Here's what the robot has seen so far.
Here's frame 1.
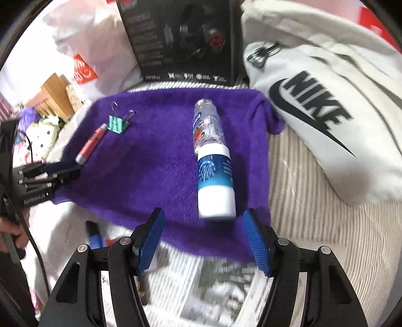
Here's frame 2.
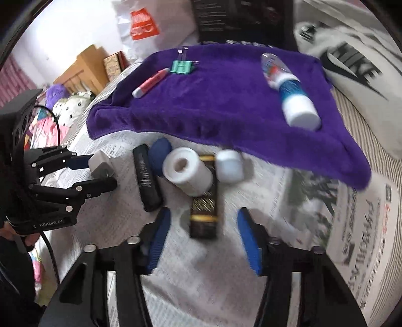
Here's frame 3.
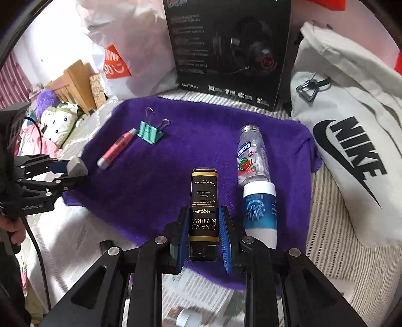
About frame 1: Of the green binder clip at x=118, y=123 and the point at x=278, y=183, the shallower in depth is the point at x=278, y=183.
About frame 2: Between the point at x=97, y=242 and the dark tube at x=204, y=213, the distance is 12.9 centimeters.
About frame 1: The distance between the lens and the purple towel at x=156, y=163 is 19.9 centimeters.
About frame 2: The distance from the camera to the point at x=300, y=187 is 12.3 centimeters.
